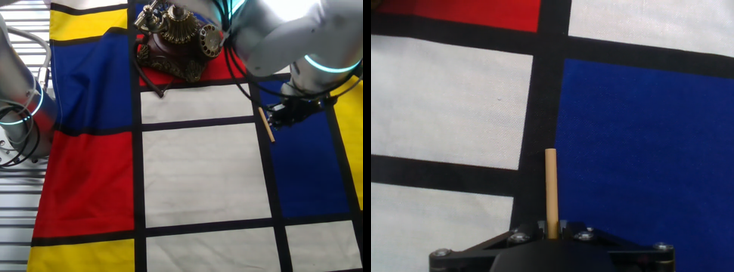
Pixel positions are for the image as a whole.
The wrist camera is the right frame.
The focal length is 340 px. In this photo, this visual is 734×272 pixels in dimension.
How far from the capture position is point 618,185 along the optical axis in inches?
10.78

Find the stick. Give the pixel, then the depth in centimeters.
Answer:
(551,192), 26.1 centimeters

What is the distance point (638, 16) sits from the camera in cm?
30.0

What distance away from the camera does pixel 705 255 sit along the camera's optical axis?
0.879 ft

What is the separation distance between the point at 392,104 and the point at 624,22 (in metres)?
0.206

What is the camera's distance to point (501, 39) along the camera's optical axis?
0.951 feet

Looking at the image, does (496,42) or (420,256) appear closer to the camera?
(420,256)

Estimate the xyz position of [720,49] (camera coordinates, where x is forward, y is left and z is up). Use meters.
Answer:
(0.299, -0.148, 0.076)

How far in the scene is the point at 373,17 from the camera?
11.26 inches

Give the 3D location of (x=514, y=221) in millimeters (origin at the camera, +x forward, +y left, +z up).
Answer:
(263, 29, -66)

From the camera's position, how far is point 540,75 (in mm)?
286

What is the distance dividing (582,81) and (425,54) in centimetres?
13.2

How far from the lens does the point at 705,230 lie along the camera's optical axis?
271mm

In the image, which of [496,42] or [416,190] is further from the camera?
[496,42]

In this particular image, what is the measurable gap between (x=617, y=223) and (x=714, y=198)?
0.271ft

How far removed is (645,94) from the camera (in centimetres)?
28.8

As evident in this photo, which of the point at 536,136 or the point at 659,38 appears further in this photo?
the point at 659,38

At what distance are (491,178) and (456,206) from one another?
0.033m
